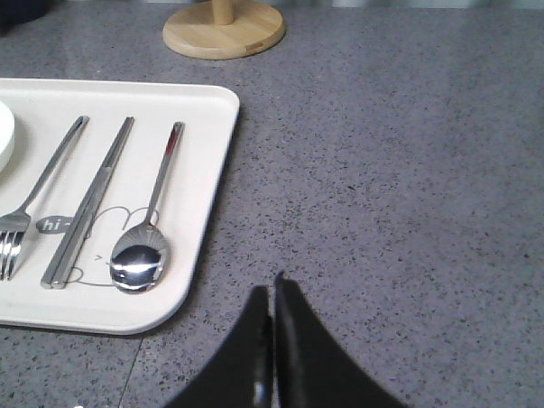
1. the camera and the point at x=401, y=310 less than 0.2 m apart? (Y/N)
N.
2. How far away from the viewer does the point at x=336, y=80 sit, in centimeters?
About 46.2 cm.
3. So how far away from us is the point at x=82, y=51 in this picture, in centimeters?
About 51.8 cm.
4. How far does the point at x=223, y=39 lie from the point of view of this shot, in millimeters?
About 509 mm.
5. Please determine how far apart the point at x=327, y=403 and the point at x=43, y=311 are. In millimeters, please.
About 258 mm.
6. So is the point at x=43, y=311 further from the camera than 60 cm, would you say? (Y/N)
N.
